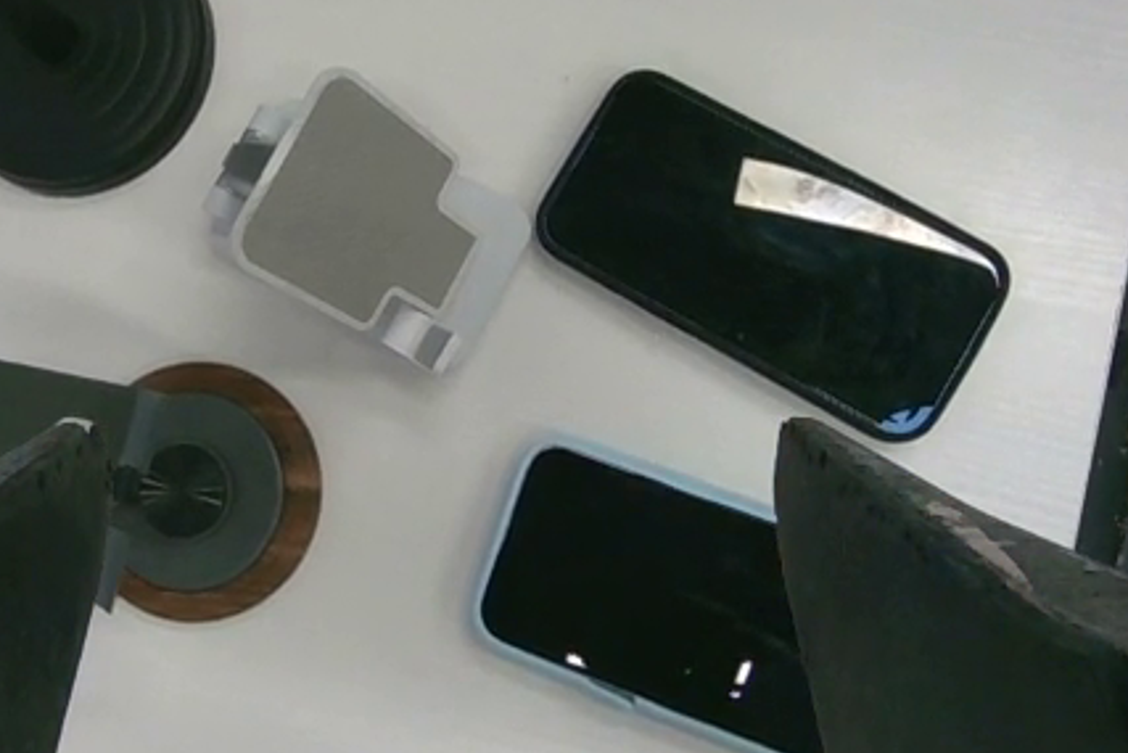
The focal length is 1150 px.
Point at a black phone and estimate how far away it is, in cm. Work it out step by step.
Location: (833, 286)
Endpoints: (575, 146), (970, 361)
Size in pixels = sqrt((970 - 575)^2 + (361 - 146)^2) = 450 px
Real size ≈ 15.1 cm
Depth = focal length * real size / size in pixels = 1150 * 15.1 / 450 = 38.6 cm
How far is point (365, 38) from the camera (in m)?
0.435
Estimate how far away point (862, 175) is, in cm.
39.8
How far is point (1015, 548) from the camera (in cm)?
10.1
